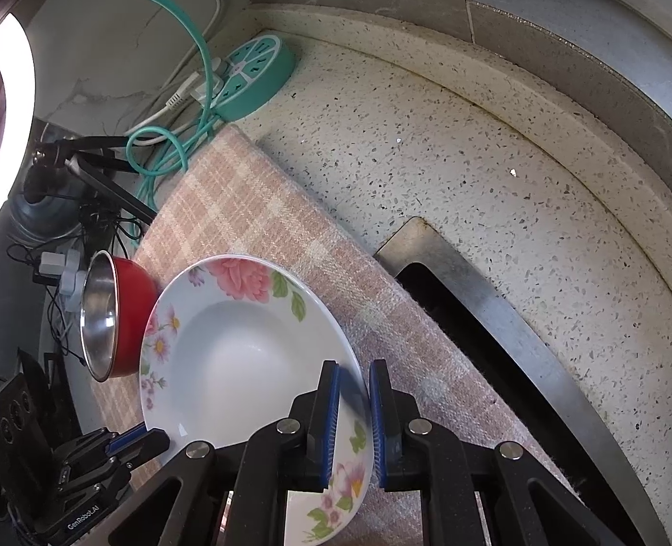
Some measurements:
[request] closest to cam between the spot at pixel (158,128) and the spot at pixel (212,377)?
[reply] the spot at pixel (212,377)
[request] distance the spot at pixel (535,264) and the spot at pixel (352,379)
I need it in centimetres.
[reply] 12.5 centimeters
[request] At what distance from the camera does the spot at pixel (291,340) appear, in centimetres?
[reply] 15.4 centimeters
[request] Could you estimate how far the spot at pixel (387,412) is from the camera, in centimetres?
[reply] 8.1 centimeters
